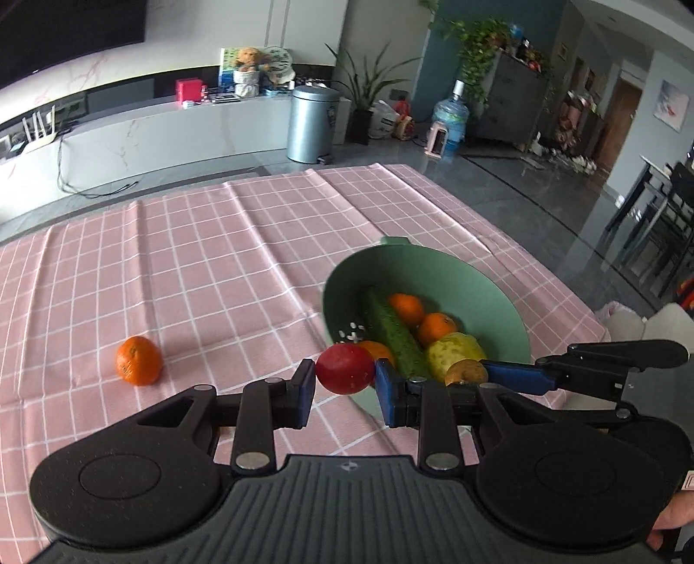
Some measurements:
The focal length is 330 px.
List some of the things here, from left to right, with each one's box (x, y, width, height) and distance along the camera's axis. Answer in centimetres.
1. orange fruit: [116, 336, 47, 50]; 23.5 cm
2. red box: [176, 79, 27, 25]; 130.5 cm
3. metal trash can: [287, 86, 53, 78]; 143.7 cm
4. green bowl: [322, 237, 208, 183]; 35.4 cm
5. potted plant: [326, 42, 93, 103]; 181.7 cm
6. orange fruit: [357, 341, 39, 26]; 26.1 cm
7. green cucumber: [362, 286, 70, 93]; 29.5 cm
8. orange fruit: [388, 293, 37, 37]; 33.0 cm
9. orange fruit: [417, 312, 41, 36]; 32.8 cm
10. blue water jug: [433, 80, 37, 72]; 209.8 cm
11. potted plant: [442, 18, 66, 86]; 190.5 cm
12. brown round fruit: [445, 359, 43, 27]; 18.1 cm

